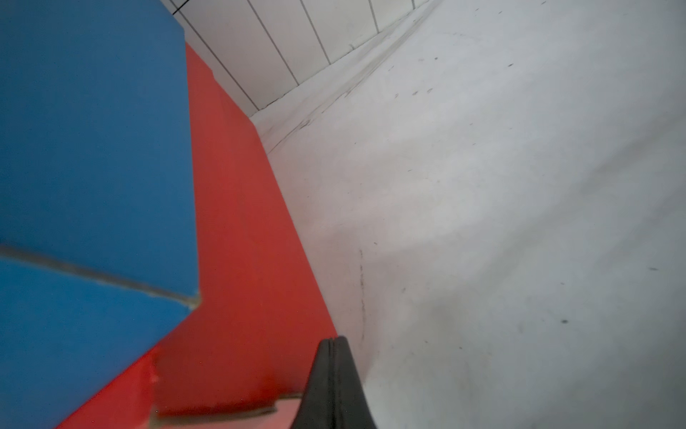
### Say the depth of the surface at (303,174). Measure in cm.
25.3 cm

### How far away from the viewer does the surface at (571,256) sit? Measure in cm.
12.1 cm

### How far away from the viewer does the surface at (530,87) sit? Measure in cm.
17.8 cm

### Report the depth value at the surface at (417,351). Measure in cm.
13.2 cm

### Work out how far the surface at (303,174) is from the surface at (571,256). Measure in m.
0.211 m

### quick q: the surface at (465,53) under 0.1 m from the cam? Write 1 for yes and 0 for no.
0

